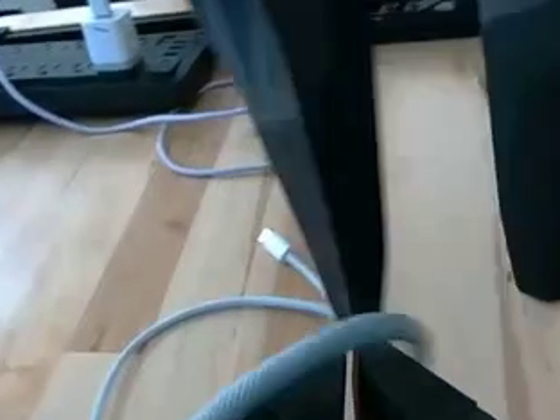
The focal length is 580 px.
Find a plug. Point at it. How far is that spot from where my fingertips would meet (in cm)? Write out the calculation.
Where the fingertips would meet: at (348, 355), depth ≈ 11.0 cm
Plug: at (108, 26), depth ≈ 42.6 cm
Ahead = object depth - fingertip depth = 42.6 - 11.0 = 31.6 cm
Right of the fingertips ≈ -14.7 cm
Down from the fingertips ≈ -18.6 cm
Total distance = √(ahead² + right² + down²) = √(31.6² + (-14.7)² + (-18.6)²) = 39.5 cm
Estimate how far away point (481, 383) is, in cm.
24.5
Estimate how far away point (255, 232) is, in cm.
33.9
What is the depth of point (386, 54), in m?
0.483
